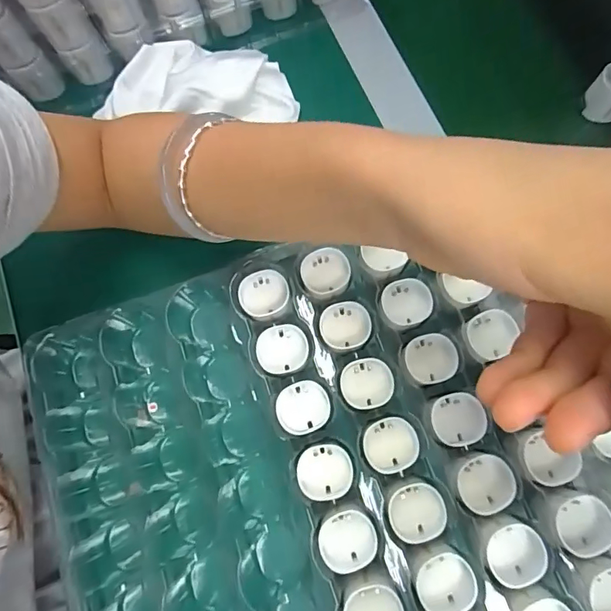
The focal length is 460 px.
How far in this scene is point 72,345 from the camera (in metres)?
0.310

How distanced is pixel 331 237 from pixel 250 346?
0.113 m

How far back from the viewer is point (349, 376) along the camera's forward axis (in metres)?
0.286

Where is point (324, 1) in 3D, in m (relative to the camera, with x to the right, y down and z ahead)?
(0.016, -0.259, 0.377)

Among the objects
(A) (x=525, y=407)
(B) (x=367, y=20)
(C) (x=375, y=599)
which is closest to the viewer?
(A) (x=525, y=407)

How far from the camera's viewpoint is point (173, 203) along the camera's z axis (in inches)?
9.15

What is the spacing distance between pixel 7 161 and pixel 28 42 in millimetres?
165

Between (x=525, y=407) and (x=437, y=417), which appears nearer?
(x=525, y=407)

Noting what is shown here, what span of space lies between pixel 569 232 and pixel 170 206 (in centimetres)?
18.5

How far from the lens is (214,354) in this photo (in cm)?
31.3

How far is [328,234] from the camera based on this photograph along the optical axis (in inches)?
7.62

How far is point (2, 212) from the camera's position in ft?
0.718

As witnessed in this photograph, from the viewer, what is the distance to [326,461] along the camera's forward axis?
0.907 feet

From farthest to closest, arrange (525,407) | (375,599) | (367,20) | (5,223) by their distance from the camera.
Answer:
(367,20) > (375,599) > (5,223) > (525,407)

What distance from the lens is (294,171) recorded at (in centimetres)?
18.1

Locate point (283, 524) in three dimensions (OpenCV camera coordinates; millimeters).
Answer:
(-13, 136, 301)

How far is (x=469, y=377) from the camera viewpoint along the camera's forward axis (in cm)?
27.4

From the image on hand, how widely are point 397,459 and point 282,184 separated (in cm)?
17.3

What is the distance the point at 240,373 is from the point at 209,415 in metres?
0.033

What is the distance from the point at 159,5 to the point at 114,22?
0.116 feet

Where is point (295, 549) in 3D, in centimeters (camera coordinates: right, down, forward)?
(-0.6, 14.8, 29.5)

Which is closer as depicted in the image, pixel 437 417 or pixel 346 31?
pixel 437 417
